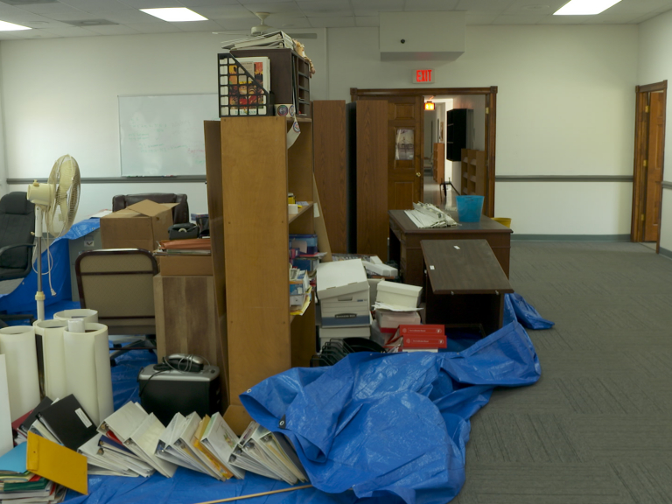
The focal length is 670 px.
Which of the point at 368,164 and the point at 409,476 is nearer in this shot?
the point at 409,476

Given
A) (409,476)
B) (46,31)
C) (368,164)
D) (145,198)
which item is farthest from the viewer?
(46,31)

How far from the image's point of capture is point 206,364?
11.1 ft

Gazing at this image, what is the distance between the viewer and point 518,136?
873cm

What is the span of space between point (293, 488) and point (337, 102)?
351 cm

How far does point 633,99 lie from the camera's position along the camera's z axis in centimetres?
860

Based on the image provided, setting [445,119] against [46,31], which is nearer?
[46,31]

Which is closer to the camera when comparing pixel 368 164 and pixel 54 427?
pixel 54 427

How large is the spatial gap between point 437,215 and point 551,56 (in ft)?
14.5

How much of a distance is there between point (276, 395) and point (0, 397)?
1.16m

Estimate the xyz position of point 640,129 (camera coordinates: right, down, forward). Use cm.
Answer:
(377, -152, 851)

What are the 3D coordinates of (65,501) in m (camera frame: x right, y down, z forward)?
(-1.08, 1.00, 2.65)

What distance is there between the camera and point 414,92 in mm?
8565

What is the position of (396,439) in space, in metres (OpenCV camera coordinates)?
(0.25, 0.79, 2.84)

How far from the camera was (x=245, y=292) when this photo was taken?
308 cm

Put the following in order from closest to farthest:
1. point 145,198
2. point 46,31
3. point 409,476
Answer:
point 409,476 < point 145,198 < point 46,31

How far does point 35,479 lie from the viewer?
2582 mm

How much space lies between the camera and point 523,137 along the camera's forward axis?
8735 millimetres

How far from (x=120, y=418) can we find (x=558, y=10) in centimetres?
670

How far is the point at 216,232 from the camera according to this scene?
307 cm

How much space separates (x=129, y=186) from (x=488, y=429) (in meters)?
6.87

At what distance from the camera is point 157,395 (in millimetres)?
3166

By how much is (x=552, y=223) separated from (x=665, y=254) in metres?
1.50
